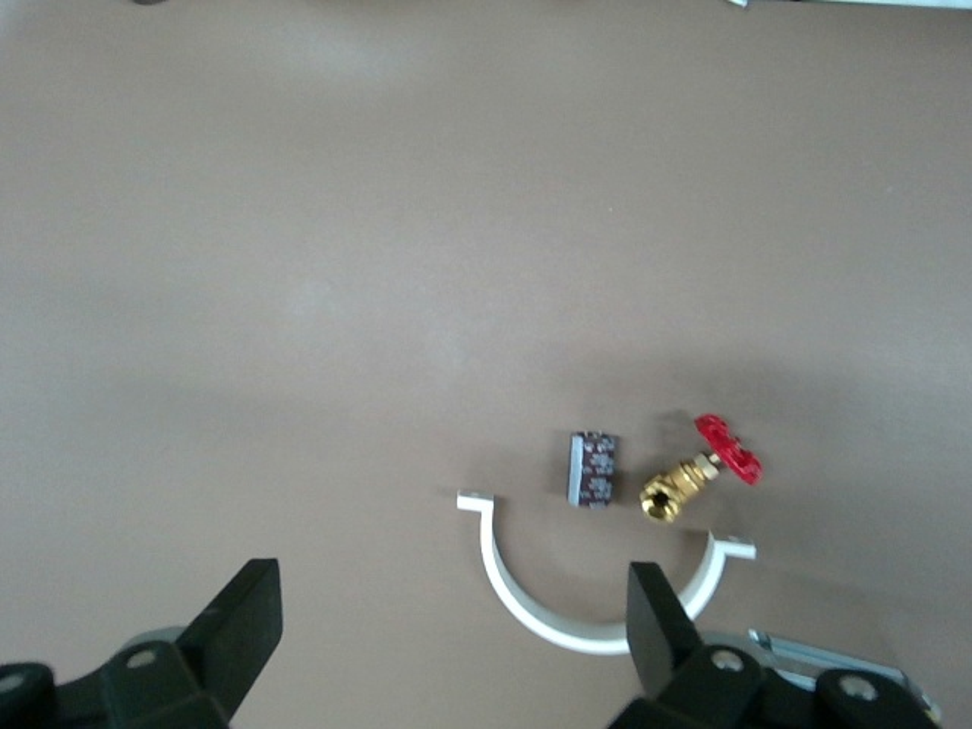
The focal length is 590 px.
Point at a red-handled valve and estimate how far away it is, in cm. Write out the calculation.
Pixel: (670, 489)
Edges: (644, 487), (740, 444)
Span in the image = sqrt((740 - 644)^2 + (487 - 444)^2) = 105 px
Physical span ≈ 6.4 cm
Depth = focal length * physical span / span in the image = 590 * 6.4 / 105 = 36.0 cm
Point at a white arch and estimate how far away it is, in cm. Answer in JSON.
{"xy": [599, 638], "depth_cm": 39.9}
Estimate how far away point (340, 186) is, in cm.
43.0
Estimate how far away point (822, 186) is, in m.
0.379
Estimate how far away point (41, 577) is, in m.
0.485
